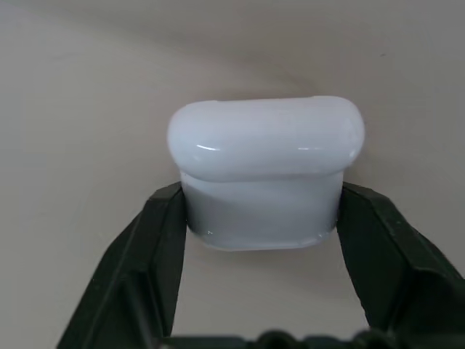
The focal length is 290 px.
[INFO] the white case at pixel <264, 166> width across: 4.7 cm
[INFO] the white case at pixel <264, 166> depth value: 7.2 cm
